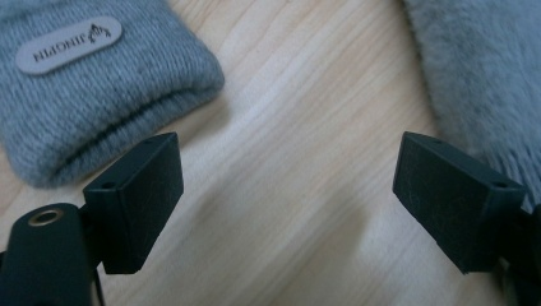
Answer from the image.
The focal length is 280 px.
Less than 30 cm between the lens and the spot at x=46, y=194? Yes.
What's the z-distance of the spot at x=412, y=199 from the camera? The spot at x=412, y=199 is at a depth of 9.6 cm.
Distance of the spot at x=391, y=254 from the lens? In camera coordinates, the spot at x=391, y=254 has a depth of 11.1 cm.
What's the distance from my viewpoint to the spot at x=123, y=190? From where the picture was taken, the spot at x=123, y=190 is about 6.3 cm away.
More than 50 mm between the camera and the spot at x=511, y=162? Yes.
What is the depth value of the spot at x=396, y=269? The distance between the lens and the spot at x=396, y=269 is 10.9 cm.
